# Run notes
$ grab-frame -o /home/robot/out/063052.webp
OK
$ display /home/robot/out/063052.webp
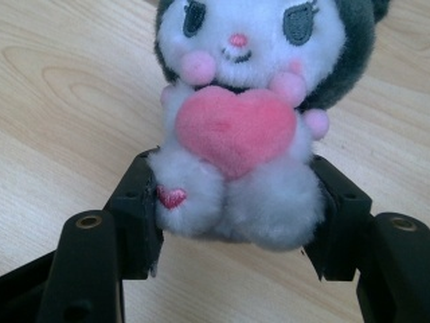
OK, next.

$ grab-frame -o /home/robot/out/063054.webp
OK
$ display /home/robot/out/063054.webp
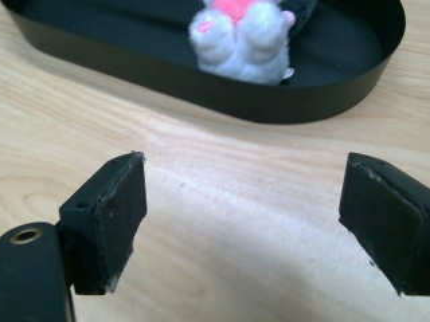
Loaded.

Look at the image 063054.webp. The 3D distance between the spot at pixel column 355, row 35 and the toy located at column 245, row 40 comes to 4.6 inches.
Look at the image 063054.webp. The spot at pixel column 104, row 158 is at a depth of 6.4 inches.
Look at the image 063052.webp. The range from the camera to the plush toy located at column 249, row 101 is 2.7 inches.
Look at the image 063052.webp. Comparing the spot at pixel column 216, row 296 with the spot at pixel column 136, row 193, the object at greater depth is the spot at pixel column 216, row 296.
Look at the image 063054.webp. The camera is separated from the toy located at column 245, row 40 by 5.7 inches.
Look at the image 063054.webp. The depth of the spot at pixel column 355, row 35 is 8.3 inches.
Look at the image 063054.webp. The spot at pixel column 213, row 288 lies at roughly 4.9 inches from the camera.
